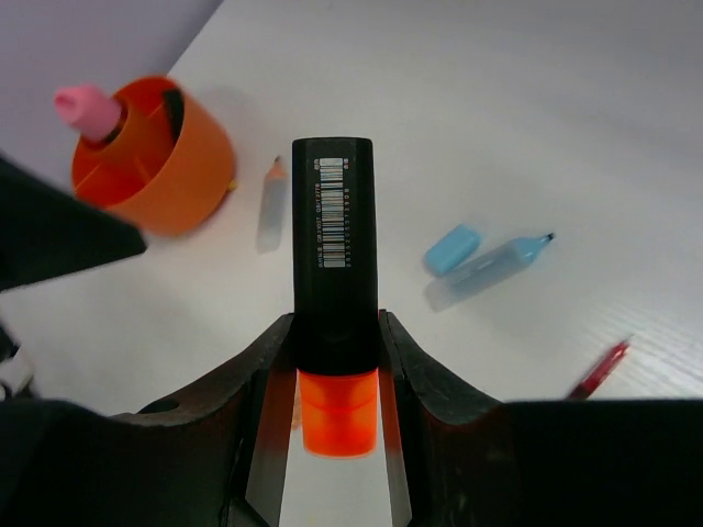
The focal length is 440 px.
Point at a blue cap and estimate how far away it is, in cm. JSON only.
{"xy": [455, 247], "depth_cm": 33.8}
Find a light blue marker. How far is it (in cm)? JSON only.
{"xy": [516, 255], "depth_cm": 32.2}
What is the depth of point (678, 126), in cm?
31.9
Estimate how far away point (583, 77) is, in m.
0.359
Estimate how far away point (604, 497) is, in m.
0.029
